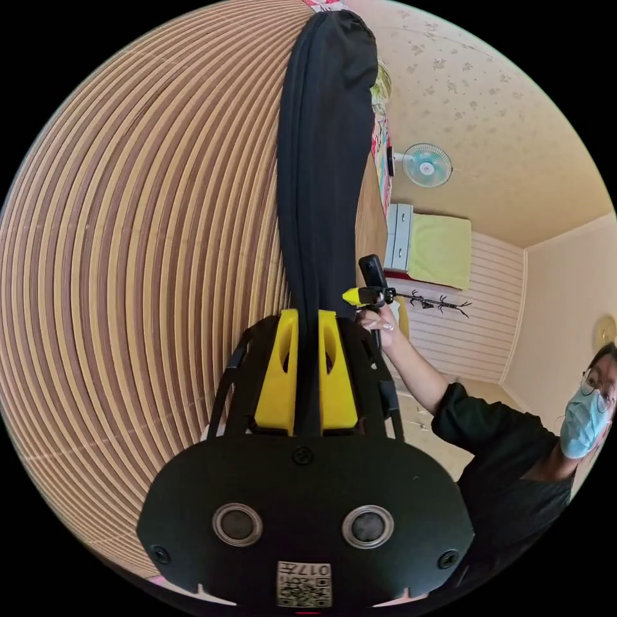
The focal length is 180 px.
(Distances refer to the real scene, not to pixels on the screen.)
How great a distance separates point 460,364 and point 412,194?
2.862 m

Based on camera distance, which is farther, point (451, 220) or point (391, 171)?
point (451, 220)

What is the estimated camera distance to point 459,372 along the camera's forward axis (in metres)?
2.485

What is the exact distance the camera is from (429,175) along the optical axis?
1066 millimetres

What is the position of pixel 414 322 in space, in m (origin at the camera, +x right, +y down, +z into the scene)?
(1.686, 0.130, 2.669)

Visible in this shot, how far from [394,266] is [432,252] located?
696 mm

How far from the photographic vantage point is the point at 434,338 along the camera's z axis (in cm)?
258.2

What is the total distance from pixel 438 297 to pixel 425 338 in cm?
69.3

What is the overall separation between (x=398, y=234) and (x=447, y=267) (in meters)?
0.903

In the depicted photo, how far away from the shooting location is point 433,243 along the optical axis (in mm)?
2228

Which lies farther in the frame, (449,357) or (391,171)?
(449,357)

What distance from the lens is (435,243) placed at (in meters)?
2.221

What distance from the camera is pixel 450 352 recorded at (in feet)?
8.247

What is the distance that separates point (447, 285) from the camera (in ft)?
7.710

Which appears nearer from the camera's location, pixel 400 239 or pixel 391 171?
pixel 391 171

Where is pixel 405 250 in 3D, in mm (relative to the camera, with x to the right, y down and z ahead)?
(1327, -889, 2252)

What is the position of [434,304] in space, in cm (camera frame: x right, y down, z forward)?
(192.0, -14.5, 243.4)

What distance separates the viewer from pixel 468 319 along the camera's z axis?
2349mm

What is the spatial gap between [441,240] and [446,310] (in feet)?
3.607

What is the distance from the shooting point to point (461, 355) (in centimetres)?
245.2

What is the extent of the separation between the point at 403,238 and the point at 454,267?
3.062 ft
